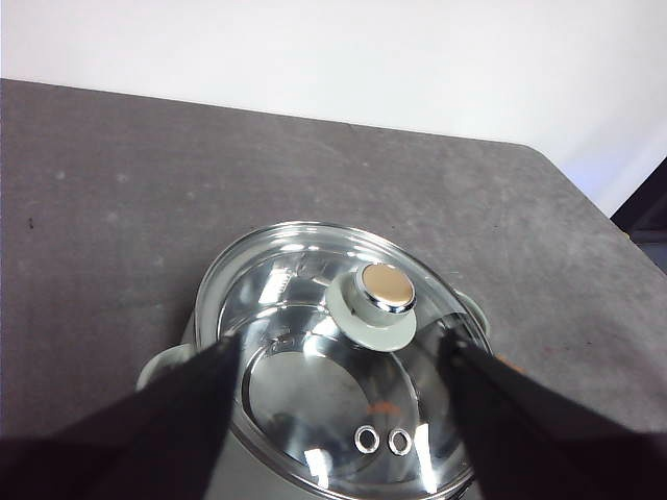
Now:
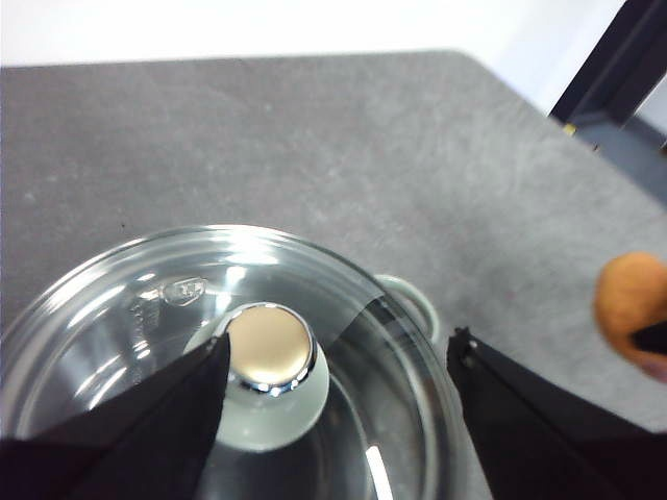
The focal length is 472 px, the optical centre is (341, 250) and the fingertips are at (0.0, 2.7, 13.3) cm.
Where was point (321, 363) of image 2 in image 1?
[412, 313]
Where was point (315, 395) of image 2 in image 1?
[402, 332]
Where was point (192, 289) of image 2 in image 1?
[320, 269]
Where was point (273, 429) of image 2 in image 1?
[376, 339]
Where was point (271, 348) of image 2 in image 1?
[386, 289]
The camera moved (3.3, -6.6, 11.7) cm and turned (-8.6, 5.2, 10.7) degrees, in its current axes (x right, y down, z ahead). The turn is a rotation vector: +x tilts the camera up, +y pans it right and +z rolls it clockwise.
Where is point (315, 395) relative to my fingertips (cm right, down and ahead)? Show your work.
In image 1: (402, 332)
Lens distortion: small
Corrected for the turn = (402, 332) rotated by (8.6, -5.2, -10.7) degrees = (366, 252)
Shift in y = 252 - 395 = -143 px
Pixels from centre = 252 - 250 = 2 px
Depth = (focal length * move down - pixels from centre * move ahead) / shift = (472 * (-6.6) - 2 * 11.7) / (-143) = (-3115.2 - 23.4) / (-143) = -3138.6 / (-143) = 21.9 cm
Right of the camera = (x - centre x) * depth / focal length = (315 - 341) * 21.9 / 472 = -1.2 cm
Down from the camera = (y - centre y) * depth / focal length = (395 - 250) * 21.9 / 472 = 6.7 cm
From the fingertips = (right, down, depth) - fingertips = (-1.2, 6.7, 21.9) - (0.0, 2.7, 13.3) = (-1.2, 4.0, 8.6) cm
Between the fingers? no
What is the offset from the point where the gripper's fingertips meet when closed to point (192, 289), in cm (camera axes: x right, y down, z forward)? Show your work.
In image 1: (320, 269)
Lens distortion: small
Corrected for the turn = (320, 269) rotated by (8.6, -5.2, -10.7) degrees = (274, 206)
Shift in y = 206 - 289 = -83 px
Pixels from centre = 206 - 250 = -44 px
Depth = (focal length * move down - pixels from centre * move ahead) / shift = (472 * (-6.6) - (-44) * 11.7) / (-83) = (-3115.2 - (-514.8)) / (-83) = -2600.4 / (-83) = 31.3 cm
Right of the camera = (x - centre x) * depth / focal length = (192 - 341) * 31.3 / 472 = -9.9 cm
Down from the camera = (y - centre y) * depth / focal length = (289 - 250) * 31.3 / 472 = 2.6 cm
From the fingertips = (right, down, depth) - fingertips = (-9.9, 2.6, 31.3) - (0.0, 2.7, 13.3) = (-9.9, -0.1, 18.0) cm
Between the fingers? no
